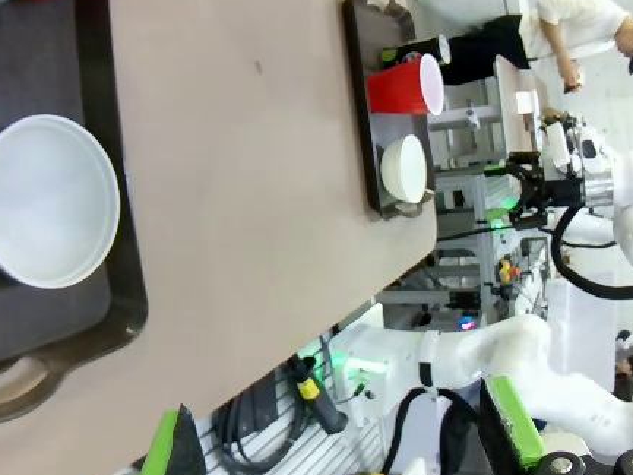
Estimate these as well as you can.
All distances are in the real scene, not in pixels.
the spot at (32, 37) / the spot at (97, 151) distance	107 millimetres
distance from the spot at (265, 390) to the spot at (141, 385)	381 millimetres
the spot at (467, 225)/the spot at (110, 458) farther from lens	the spot at (467, 225)
the spot at (97, 151) observed depth	368 millimetres
the spot at (265, 390) observed depth	821 millimetres
